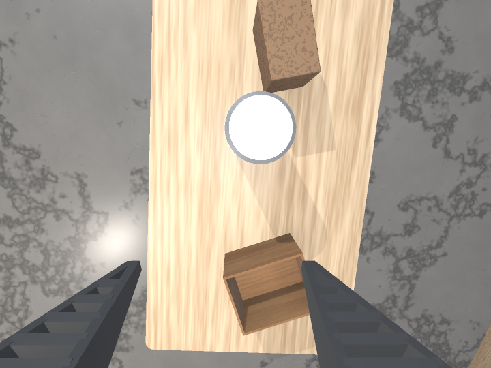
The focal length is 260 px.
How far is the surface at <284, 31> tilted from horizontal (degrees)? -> 0
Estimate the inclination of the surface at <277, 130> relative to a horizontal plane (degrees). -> 0
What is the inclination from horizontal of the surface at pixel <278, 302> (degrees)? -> 90
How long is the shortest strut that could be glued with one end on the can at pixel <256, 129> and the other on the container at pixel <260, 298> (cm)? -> 11.8
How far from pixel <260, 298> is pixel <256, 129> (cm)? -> 25.8
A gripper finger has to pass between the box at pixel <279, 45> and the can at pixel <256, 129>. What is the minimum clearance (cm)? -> 2.1
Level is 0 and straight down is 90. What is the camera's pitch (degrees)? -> 81
